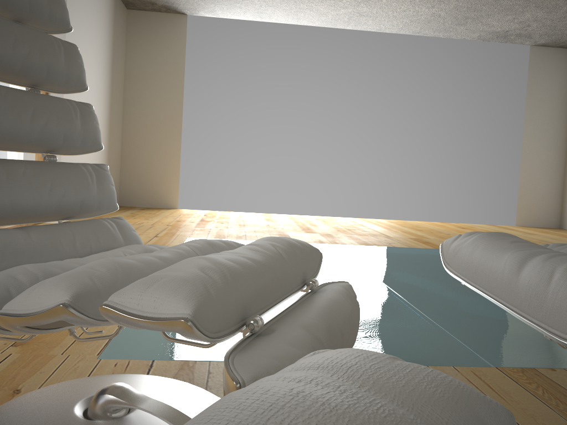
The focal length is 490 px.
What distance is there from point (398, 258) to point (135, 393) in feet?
8.62

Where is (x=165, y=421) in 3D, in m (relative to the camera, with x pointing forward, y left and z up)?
(0.85, 0.20, -0.39)

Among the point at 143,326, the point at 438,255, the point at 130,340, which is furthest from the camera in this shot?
the point at 438,255

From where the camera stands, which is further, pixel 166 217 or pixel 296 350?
pixel 166 217

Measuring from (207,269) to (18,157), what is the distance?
3541 mm

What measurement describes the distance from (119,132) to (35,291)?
5.73m

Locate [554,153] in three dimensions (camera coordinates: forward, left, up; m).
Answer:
(6.72, -3.71, 0.61)

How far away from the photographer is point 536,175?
22.0 ft

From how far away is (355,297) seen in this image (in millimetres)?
987

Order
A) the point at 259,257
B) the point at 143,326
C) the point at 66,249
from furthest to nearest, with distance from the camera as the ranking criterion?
the point at 66,249 > the point at 259,257 > the point at 143,326

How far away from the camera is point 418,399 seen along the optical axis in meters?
0.20

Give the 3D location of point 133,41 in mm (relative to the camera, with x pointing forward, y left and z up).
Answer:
(6113, 1872, 1951)

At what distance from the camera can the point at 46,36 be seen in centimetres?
112

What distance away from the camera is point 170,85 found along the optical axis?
6.19m

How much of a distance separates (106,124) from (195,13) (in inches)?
71.9

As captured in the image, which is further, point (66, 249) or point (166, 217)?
point (166, 217)

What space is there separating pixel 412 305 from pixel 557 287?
1.55 metres

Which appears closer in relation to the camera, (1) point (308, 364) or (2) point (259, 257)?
(1) point (308, 364)

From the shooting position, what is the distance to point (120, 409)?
91 centimetres

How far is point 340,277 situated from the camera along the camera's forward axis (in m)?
2.56

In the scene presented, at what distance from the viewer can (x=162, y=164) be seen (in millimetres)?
6226

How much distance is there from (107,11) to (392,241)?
381 cm

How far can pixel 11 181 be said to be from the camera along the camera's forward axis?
92cm
